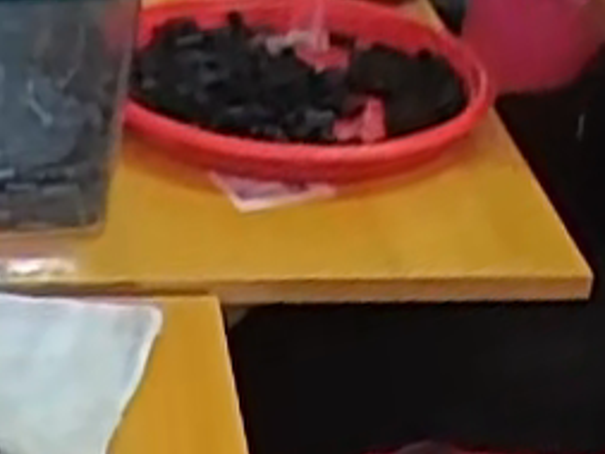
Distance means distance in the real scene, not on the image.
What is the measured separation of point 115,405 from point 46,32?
22.2 centimetres

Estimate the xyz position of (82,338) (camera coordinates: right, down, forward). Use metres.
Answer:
(-0.101, 0.051, 0.697)

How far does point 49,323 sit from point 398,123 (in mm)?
312

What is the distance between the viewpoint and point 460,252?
0.80 m

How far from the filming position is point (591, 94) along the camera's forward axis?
115.7cm

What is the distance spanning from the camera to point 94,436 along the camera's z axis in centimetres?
63.7

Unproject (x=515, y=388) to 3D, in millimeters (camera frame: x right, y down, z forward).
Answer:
(144, 109, 1035)

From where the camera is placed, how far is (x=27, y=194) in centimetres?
76.1

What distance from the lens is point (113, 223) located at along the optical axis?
77.8 cm

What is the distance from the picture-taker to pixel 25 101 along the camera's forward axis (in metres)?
0.74

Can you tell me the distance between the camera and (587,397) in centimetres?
106.4

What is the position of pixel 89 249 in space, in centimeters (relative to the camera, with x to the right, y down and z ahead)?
(-10.8, 1.2, 77.5)

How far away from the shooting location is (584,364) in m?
1.05

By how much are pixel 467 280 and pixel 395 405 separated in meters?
0.22

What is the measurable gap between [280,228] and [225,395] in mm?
122

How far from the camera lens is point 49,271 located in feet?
2.51
